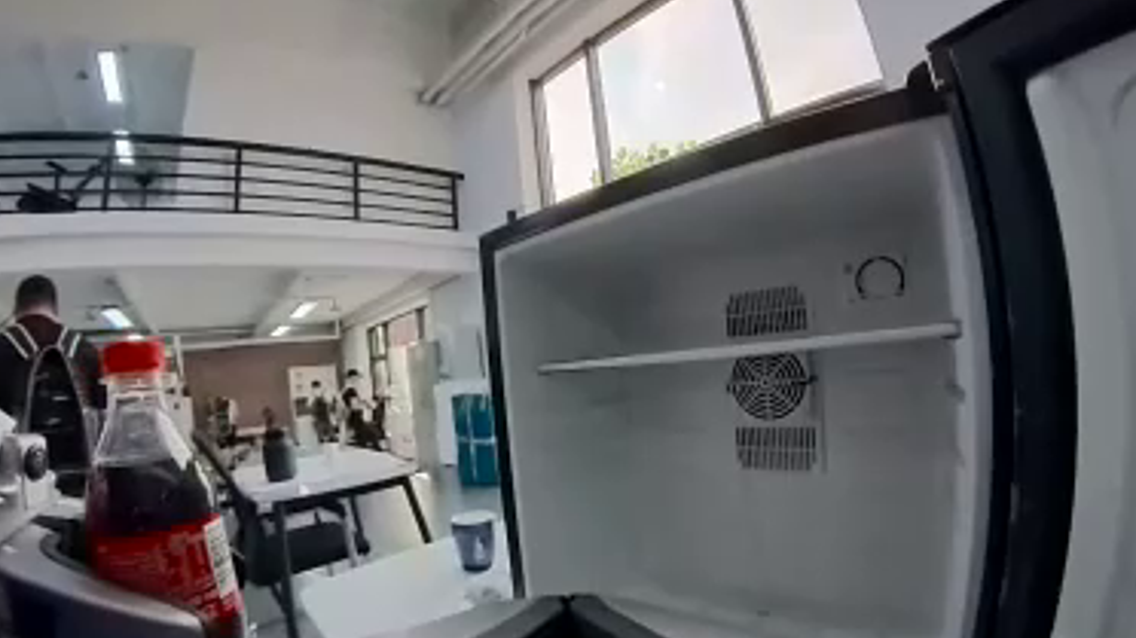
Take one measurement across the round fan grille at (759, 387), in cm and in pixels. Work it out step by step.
True span ≈ 8.2 cm
Opposite edges: (731, 387), (807, 387)
Span in pixels = 807 - 731 = 76 px
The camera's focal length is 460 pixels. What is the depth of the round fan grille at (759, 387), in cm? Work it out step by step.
Depth = focal length · true span / span in pixels = 460 · 8.2 / 76 = 49.6 cm
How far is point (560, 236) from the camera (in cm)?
39.4
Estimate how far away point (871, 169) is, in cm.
25.5
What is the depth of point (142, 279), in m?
3.579
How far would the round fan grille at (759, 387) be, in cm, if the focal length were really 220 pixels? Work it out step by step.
Depth = focal length · true span / span in pixels = 220 · 8.2 / 76 = 23.7 cm
